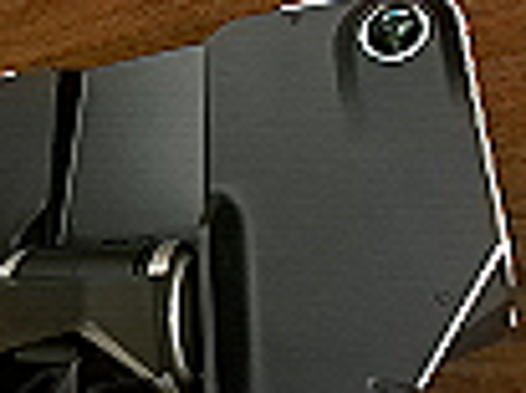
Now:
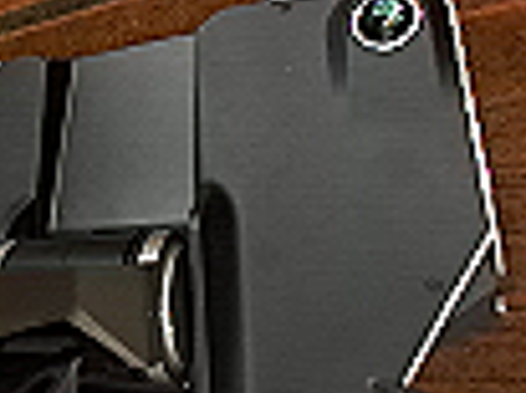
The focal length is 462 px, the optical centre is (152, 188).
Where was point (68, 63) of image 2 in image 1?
[79, 74]
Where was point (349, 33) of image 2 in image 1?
[359, 43]
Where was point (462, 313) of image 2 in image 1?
[473, 325]
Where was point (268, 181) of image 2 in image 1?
[277, 191]
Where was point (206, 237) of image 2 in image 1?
[216, 247]
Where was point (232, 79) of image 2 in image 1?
[241, 89]
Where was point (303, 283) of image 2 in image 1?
[313, 294]
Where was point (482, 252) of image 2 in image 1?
[492, 266]
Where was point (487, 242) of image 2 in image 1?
[497, 255]
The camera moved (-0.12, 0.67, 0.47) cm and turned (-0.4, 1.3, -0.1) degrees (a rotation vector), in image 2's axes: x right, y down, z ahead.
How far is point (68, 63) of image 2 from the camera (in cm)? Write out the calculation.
Same point in image 1: (79, 74)
Lens distortion: small
Corrected for the turn = (79, 74) rotated by (0.4, -1.3, 0.1) degrees = (68, 70)
Shift in y = 70 - 63 = 7 px, too small to triangulate
Depth by eye: about 60.4 cm
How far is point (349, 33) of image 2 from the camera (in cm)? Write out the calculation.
Same point in image 1: (359, 43)
Lens distortion: small
Corrected for the turn = (359, 43) rotated by (0.4, -1.3, 0.1) degrees = (347, 41)
Shift in y = 41 - 33 = 8 px, too small to triangulate
Depth by eye: about 42.8 cm
